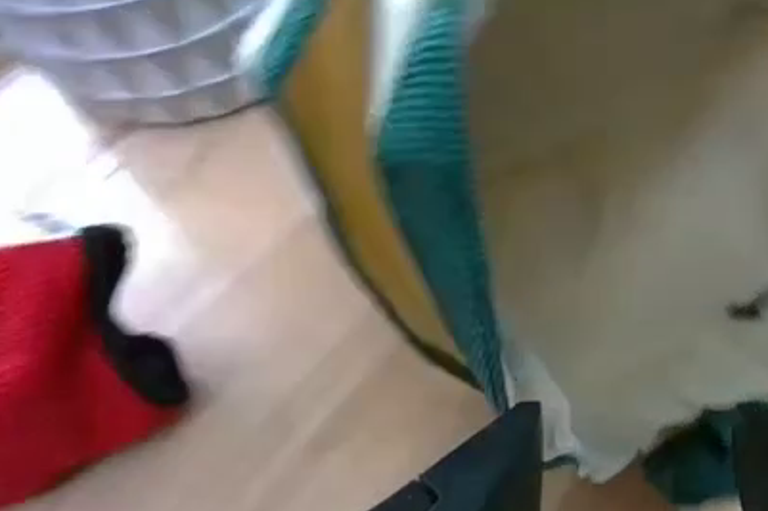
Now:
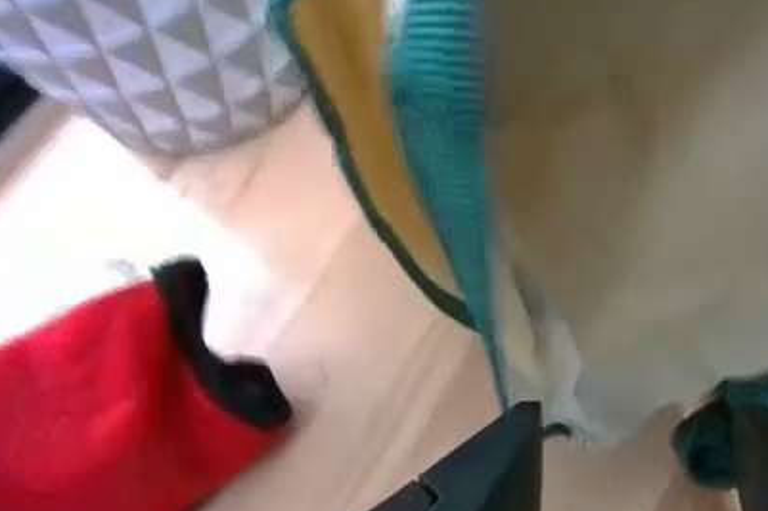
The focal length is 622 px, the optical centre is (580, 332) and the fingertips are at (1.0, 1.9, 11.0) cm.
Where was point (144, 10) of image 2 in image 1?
out of view
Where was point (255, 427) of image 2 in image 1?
[151, 403]
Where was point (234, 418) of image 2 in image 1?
[131, 391]
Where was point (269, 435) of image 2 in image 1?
[163, 413]
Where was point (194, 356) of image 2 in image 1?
[104, 323]
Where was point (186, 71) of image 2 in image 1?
[152, 48]
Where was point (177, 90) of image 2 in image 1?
[138, 65]
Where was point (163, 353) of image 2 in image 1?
[72, 314]
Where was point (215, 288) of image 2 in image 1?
[140, 261]
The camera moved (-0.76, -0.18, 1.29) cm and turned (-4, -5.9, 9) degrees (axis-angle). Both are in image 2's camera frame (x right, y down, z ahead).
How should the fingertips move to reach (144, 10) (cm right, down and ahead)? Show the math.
In image 1: out of view, so can't triangulate
Depth ≈ 18.6 cm
Right of the camera ≈ -13.2 cm
Down from the camera ≈ -9.8 cm
From the fingertips = (right, down, depth) − fingertips = (-13.2, -9.8, 18.6) − (1.0, 1.9, 11.0) = (-14.2, -11.7, 7.6) cm
Between the fingers? no
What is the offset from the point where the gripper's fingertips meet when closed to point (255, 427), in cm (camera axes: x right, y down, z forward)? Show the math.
In image 1: (151, 403)
Lens distortion: small, but there's too little parallax to triangulate reliably
Depth ≈ 17.1 cm
Right of the camera = (x − centre x) × depth ÷ focal length = (255 − 580) × 17.1 ÷ 622 = -8.9 cm
Down from the camera = (y − centre y) × depth ÷ focal length = (427 − 332) × 17.1 ÷ 622 = 2.6 cm
From the fingertips = (right, down, depth) − fingertips = (-8.9, 2.6, 17.1) − (1.0, 1.9, 11.0) = (-9.9, 0.7, 6.1) cm
Between the fingers? no
